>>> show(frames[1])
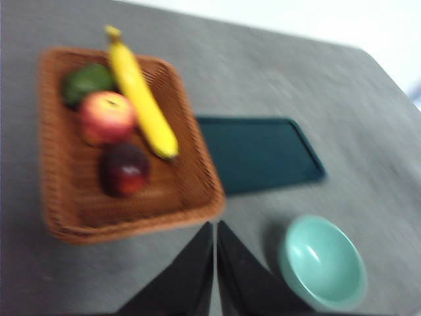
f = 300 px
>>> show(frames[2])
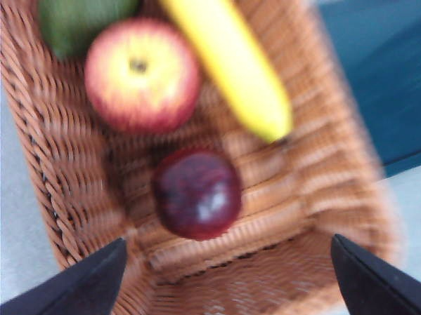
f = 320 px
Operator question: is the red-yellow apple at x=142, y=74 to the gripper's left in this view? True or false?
true

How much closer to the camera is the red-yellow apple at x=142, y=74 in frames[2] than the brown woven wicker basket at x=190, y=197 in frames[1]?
22.2 cm

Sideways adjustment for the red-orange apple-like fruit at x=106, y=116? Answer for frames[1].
13.5 cm to the left

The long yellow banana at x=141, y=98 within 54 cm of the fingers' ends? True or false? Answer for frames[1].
true

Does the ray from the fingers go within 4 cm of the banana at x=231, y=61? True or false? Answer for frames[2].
false

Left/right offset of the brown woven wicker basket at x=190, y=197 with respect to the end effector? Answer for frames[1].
3.5 cm to the left

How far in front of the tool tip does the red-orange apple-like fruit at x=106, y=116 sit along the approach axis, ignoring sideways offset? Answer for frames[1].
25.7 cm

